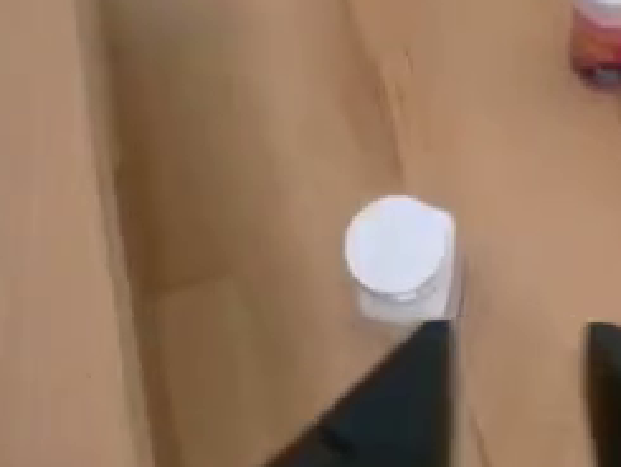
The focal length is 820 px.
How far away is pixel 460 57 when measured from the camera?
41.8 cm

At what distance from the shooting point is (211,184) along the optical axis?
1.417 ft

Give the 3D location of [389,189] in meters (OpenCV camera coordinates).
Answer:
(0.040, -0.022, 0.405)

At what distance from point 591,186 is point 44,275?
0.800ft

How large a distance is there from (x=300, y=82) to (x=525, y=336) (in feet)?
0.584

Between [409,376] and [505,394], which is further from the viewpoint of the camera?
[505,394]

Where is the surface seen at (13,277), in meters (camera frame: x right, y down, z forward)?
(-0.088, 0.013, 0.268)

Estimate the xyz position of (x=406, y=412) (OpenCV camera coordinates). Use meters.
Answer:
(0.009, 0.017, 0.077)

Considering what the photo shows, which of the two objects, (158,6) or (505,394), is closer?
(505,394)

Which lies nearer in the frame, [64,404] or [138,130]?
[64,404]

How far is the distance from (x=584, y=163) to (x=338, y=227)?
124 mm

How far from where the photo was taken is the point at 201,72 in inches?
17.94

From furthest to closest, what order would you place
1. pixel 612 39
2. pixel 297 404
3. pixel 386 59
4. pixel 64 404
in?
pixel 386 59, pixel 297 404, pixel 612 39, pixel 64 404

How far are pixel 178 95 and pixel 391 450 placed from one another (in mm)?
403

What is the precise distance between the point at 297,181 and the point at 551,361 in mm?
154

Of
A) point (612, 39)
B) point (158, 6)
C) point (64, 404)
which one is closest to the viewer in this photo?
point (64, 404)

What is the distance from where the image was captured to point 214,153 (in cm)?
43.7

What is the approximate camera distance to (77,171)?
0.274m

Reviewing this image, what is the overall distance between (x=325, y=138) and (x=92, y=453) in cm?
22.2

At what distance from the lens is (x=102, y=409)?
24.6 cm

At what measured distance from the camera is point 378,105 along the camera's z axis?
16.58 inches

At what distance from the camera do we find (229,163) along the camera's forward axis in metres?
0.433

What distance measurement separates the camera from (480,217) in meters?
0.388
